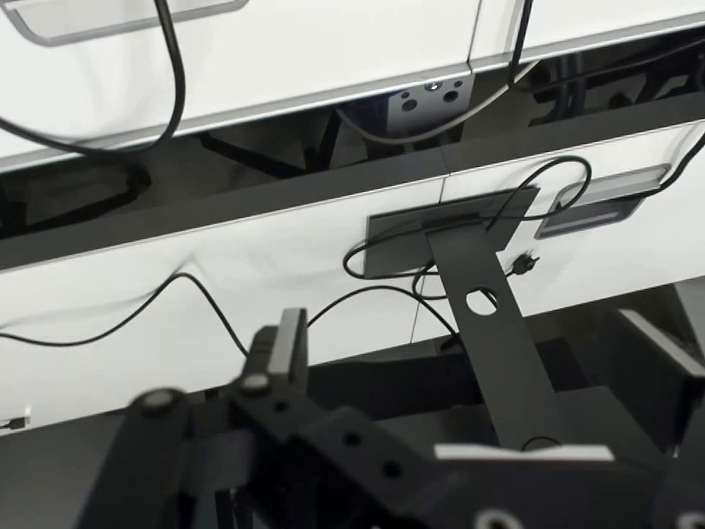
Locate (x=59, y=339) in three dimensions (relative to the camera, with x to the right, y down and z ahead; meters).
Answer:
(-0.442, 0.112, 0.811)

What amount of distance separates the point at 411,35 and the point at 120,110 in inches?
9.86

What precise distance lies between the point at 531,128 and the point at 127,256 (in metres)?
0.512

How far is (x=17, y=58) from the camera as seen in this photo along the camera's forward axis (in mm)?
384

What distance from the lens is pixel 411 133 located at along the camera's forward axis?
60.0cm

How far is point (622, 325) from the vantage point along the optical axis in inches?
5.82

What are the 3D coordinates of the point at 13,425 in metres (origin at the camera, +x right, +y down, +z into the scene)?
(-0.708, 0.337, 1.124)

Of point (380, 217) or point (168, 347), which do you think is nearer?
point (380, 217)

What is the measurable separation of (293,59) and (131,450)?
403 mm

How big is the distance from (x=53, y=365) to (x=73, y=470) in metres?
0.622

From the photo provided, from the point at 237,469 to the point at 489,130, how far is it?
0.610 metres

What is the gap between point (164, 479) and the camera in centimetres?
8.8

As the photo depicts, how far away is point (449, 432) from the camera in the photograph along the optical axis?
0.655 m

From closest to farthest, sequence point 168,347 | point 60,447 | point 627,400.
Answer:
point 627,400
point 168,347
point 60,447

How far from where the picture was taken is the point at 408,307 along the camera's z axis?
1.031 meters

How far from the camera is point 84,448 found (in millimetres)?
1376

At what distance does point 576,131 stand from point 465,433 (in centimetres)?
39.0

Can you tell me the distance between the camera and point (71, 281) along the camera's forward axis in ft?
2.195

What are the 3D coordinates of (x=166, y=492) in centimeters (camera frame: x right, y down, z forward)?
(-2.9, 3.6, 8.5)

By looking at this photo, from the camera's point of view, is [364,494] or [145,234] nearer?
[364,494]

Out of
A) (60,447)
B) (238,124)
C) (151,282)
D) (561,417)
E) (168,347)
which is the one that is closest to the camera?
(238,124)

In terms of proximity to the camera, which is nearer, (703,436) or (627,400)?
(703,436)

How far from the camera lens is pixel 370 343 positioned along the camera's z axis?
1178 millimetres
